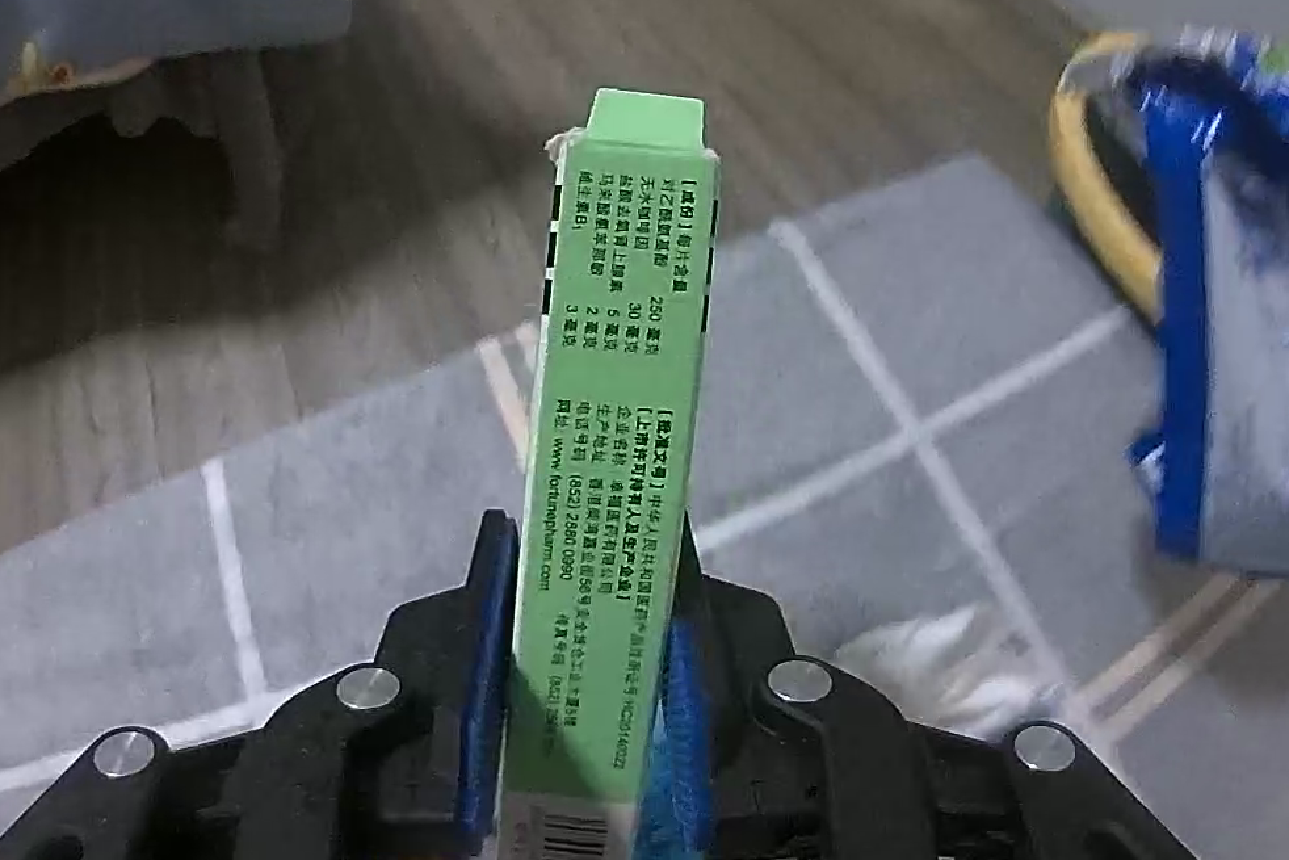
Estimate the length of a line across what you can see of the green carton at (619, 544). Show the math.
Physical size ≈ 1.8 cm
Edges: (522, 536), (679, 550)
Size in pixels = √((679 - 522)² + (550 - 536)²) = 158 px
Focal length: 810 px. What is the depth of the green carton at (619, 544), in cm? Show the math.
Distance = focal length × physical size / size in pixels = 810 × 1.8 / 158 = 9.2 cm
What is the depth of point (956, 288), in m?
0.31
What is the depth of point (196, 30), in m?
0.49
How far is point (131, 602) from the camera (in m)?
0.25
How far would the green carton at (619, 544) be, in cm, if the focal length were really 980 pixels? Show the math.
Distance = focal length × physical size / size in pixels = 980 × 1.8 / 158 = 11.2 cm
